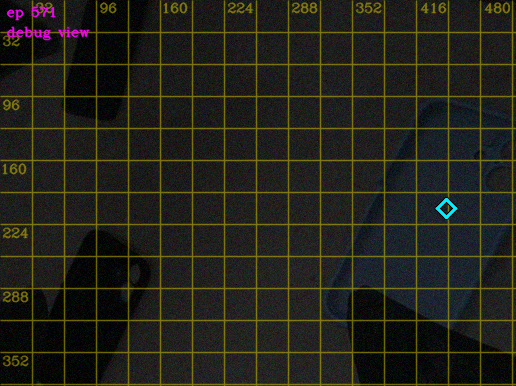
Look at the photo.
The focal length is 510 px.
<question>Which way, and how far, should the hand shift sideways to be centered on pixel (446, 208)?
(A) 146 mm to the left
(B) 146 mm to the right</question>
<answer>B</answer>
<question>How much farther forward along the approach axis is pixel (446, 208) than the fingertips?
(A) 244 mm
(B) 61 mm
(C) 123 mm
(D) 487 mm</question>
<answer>C</answer>
